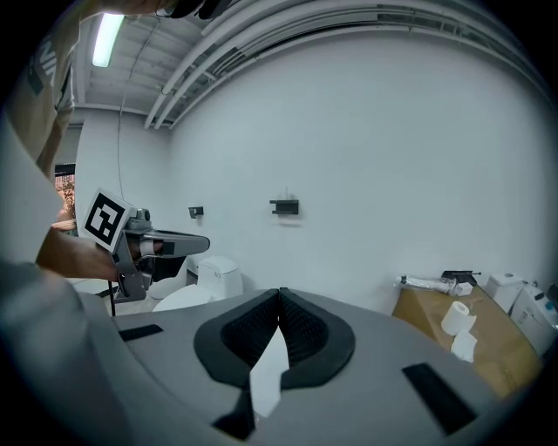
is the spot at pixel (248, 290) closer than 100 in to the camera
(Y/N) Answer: Y
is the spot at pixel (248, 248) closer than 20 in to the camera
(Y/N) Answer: N
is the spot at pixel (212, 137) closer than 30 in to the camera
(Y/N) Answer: N
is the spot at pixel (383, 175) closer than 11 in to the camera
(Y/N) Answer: N
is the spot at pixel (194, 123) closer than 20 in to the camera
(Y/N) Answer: N
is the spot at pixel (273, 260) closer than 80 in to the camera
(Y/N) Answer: Y
